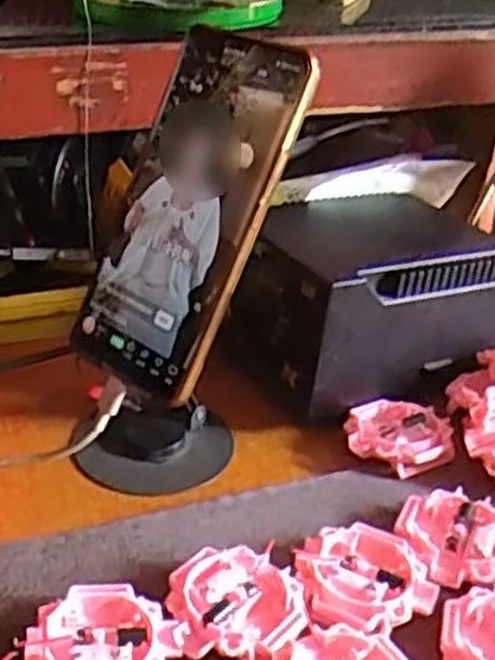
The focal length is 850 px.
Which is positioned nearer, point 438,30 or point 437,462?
point 437,462

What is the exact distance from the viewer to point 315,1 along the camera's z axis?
58.0 cm

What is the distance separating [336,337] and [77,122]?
19.3 cm

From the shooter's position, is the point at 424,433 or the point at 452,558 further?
the point at 424,433

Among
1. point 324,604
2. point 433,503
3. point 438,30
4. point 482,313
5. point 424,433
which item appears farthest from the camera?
point 438,30

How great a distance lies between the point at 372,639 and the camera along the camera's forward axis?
0.325m

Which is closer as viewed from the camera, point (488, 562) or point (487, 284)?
point (488, 562)

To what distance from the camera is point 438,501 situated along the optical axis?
398mm

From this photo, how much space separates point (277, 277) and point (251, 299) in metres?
0.019

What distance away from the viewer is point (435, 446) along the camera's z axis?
16.94 inches

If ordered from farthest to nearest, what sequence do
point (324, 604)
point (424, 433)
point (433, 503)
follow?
point (424, 433) → point (433, 503) → point (324, 604)

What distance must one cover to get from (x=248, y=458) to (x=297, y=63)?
195 millimetres

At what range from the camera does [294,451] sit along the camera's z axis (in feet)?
1.464

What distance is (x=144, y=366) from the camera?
0.388 meters

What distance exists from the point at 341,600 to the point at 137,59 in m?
0.310

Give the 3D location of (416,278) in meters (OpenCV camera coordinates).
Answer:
(0.088, -0.027, 0.451)

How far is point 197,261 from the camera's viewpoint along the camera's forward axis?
376 millimetres

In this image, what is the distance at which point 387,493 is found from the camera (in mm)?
419

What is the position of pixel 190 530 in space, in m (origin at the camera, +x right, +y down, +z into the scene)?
(-0.026, 0.091, 0.385)

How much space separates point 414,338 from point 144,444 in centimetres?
15.6

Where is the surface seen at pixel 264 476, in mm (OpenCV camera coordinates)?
(8, 73, 423)

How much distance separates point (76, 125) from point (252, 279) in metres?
0.133

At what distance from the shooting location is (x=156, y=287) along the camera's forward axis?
39.1cm
